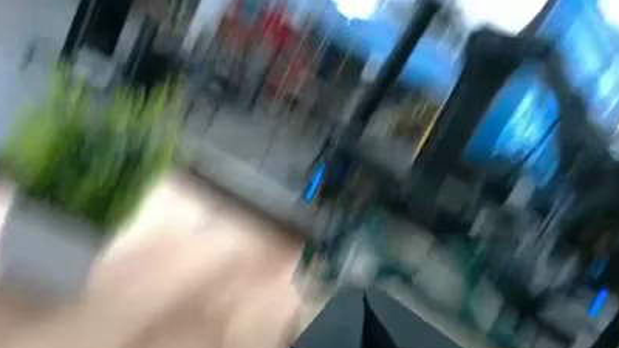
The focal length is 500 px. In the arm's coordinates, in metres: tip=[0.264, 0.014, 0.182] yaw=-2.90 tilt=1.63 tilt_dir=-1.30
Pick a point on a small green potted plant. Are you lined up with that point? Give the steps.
Small green potted plant: at (84, 170)
Spot straight below the gripper: below the picture
Gap right in the picture ≈ -0.140 m
Gap up in the picture ≈ 0.227 m
Picture right, in the arm's axes = (cos(yaw), sin(yaw)) = (cos(-2.90), sin(-2.90)) = (-0.971, -0.239)
Picture up, in the arm's axes = (-sin(yaw), cos(yaw)) = (0.239, -0.971)
Move = gap right × picture right + gap up × picture up = -0.140 × (-0.971, -0.239) + 0.227 × (0.239, -0.971) = (0.190, -0.187) m
Target = tip + move = (0.264, 0.014) + (0.190, -0.187) = (0.454, -0.173) m
Distance to move = √(0.190² + (-0.187)²) = 0.267 m
Lined up (within 0.02 m)? 0.267 ≥ 0.02, so no
